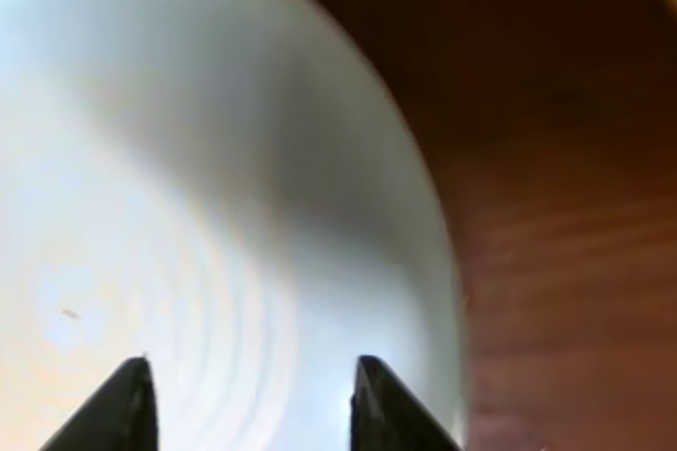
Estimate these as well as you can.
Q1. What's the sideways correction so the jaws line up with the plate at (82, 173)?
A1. 4.4 cm to the left to line up with the plate at (82, 173).

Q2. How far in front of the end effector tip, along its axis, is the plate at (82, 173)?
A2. It's 9.0 cm.

